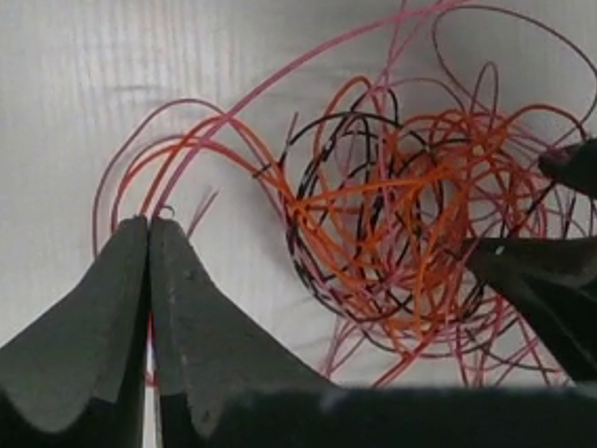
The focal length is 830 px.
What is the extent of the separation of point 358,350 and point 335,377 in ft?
0.049

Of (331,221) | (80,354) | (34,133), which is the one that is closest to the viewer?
(80,354)

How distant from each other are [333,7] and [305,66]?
25 mm

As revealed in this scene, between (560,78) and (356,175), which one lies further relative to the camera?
(560,78)

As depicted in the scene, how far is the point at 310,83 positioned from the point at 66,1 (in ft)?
0.325

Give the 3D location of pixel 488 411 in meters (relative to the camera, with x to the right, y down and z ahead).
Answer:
(0.007, 0.007, 0.036)

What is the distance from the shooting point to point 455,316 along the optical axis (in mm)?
362

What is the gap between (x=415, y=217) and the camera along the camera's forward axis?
339 millimetres

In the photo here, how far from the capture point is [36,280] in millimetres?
299

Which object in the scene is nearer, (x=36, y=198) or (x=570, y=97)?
(x=36, y=198)

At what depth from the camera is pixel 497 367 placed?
0.383 m

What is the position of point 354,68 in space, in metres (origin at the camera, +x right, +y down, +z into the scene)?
(0.021, -0.061, 0.328)

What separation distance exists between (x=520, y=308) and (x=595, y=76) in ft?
0.388

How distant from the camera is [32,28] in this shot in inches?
10.93

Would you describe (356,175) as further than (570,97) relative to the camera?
No

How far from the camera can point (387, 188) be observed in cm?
33.6

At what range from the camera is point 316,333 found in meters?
0.348

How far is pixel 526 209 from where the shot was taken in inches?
14.35

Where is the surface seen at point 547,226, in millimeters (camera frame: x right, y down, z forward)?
(104, 0, 375)

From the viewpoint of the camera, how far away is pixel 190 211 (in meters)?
0.316

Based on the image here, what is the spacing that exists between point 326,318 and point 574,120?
0.136 m

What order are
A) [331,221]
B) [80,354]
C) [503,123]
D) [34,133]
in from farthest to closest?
[503,123], [331,221], [34,133], [80,354]

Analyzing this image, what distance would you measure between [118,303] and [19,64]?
0.205 m
